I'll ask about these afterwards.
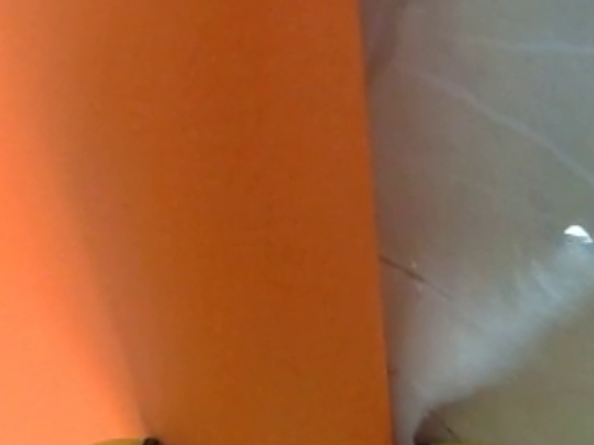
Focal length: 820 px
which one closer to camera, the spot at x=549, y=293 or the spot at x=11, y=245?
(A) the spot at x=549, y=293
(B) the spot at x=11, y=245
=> A
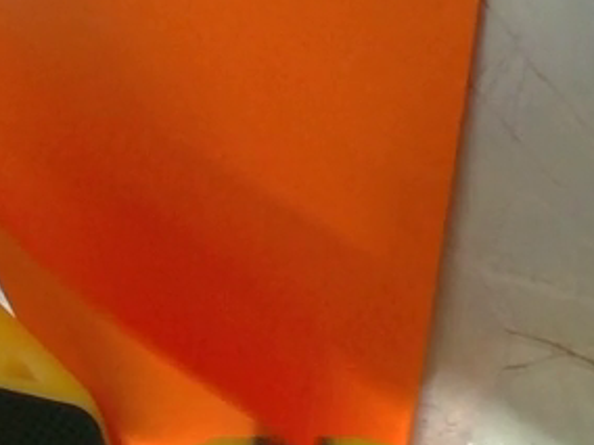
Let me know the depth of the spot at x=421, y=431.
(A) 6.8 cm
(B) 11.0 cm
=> B
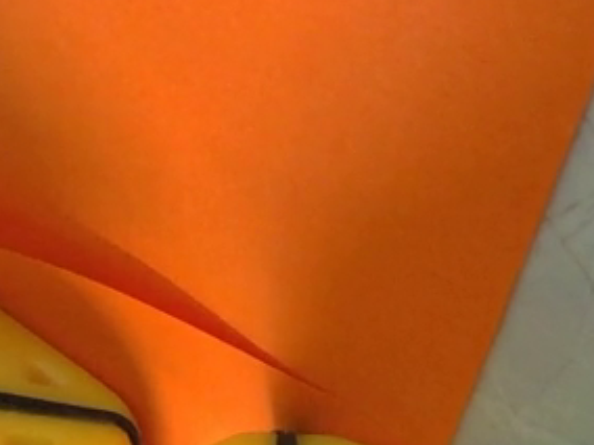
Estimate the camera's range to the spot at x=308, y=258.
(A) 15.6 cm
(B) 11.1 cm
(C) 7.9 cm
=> C
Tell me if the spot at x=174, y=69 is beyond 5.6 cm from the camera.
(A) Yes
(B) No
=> A
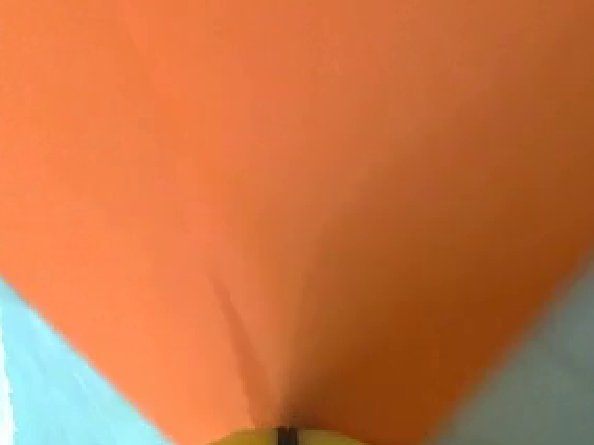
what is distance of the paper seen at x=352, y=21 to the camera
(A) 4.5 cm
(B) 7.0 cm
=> B
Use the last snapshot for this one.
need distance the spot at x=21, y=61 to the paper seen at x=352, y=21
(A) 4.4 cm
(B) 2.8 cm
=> A
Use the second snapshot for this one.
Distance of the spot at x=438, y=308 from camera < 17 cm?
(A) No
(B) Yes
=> B
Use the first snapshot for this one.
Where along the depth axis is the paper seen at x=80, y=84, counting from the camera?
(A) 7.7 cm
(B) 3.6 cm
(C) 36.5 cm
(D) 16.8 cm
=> A
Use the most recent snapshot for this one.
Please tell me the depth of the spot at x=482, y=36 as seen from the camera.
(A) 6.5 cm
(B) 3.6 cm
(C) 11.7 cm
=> A
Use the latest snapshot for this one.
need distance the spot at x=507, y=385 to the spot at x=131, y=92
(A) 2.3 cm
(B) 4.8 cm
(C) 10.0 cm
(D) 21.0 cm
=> B
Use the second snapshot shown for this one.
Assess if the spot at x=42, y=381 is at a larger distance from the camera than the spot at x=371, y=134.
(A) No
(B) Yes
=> B
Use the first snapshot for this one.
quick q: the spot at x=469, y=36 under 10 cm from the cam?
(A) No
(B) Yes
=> B
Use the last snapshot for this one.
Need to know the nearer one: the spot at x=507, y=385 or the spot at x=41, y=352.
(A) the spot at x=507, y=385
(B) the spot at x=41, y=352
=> A
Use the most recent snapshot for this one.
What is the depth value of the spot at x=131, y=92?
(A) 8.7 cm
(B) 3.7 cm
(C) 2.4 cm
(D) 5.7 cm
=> A
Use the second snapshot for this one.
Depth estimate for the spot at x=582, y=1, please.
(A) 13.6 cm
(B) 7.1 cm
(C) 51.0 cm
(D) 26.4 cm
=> B
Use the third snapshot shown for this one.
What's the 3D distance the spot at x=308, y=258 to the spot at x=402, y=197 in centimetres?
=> 1.3 cm.
